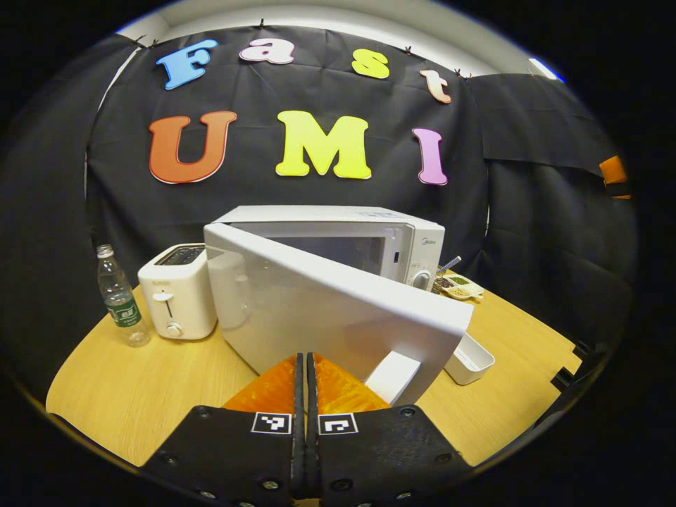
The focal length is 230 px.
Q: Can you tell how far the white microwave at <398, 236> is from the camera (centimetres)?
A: The depth is 37.8 cm.
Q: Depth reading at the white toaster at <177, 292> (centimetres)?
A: That's 28.7 cm.
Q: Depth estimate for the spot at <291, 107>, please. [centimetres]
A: About 62.1 cm from the camera.
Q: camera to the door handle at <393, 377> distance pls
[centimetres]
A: 10.5 cm from the camera.
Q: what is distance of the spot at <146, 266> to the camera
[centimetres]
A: About 29.1 cm.
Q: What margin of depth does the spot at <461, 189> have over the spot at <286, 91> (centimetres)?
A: It's 27.8 cm deeper.
